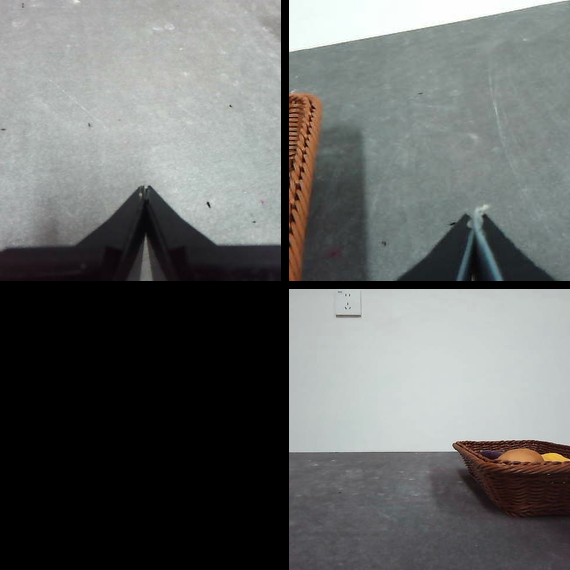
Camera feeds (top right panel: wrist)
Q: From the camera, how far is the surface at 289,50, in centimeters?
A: 72.4 centimeters.
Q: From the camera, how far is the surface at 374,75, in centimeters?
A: 57.1 centimeters.
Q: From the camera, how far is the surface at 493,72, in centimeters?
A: 51.4 centimeters.
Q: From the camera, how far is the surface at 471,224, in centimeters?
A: 11.5 centimeters.
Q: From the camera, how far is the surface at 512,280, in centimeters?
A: 8.2 centimeters.
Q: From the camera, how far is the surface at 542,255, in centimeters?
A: 25.2 centimeters.
